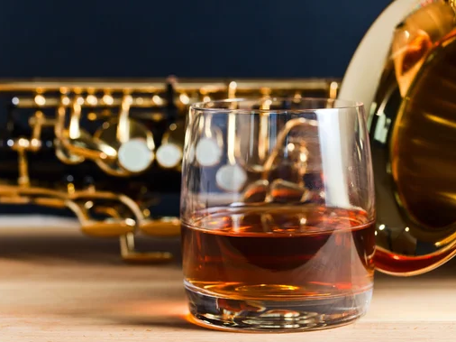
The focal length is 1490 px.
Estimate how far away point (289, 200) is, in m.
0.658
